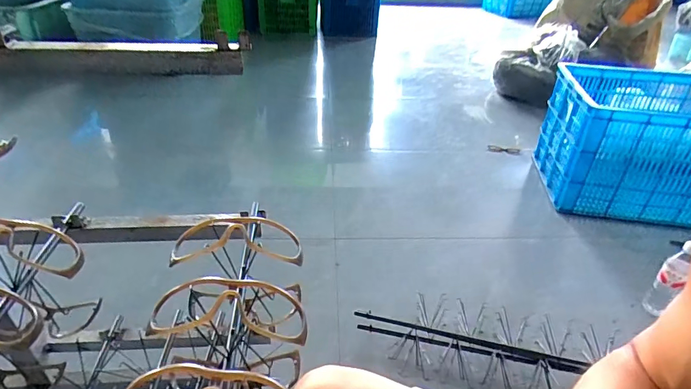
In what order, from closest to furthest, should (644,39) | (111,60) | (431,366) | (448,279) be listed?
(111,60) → (431,366) → (448,279) → (644,39)

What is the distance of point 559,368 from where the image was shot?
2.880 ft

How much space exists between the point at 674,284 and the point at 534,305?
1.010 ft

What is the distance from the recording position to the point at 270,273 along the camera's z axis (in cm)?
107.3

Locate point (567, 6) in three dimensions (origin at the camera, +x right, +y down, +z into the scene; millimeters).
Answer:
(1220, -1030, 2344)

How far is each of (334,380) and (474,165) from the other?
1.353 meters

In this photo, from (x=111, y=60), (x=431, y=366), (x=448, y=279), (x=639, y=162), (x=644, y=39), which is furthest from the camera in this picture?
(x=644, y=39)

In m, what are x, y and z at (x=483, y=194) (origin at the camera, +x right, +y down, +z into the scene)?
(0.487, 0.001, 1.498)

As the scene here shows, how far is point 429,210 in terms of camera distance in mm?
1368

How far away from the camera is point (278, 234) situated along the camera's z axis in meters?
1.238

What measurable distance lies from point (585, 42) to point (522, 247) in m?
1.613

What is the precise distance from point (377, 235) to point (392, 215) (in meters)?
0.094

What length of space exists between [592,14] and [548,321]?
2.050 metres

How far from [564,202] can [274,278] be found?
960mm

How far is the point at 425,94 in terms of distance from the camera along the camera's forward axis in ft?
7.786

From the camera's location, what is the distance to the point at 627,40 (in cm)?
217.9

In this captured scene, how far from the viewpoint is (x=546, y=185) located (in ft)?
5.028

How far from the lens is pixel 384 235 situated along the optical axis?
1.255 meters

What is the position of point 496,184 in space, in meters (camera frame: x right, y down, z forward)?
(0.552, -0.035, 1.557)

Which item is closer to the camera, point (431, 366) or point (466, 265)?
point (431, 366)

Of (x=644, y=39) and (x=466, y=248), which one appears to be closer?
(x=466, y=248)

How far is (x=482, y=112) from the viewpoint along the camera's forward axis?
233.3 centimetres

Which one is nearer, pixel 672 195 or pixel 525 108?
pixel 672 195
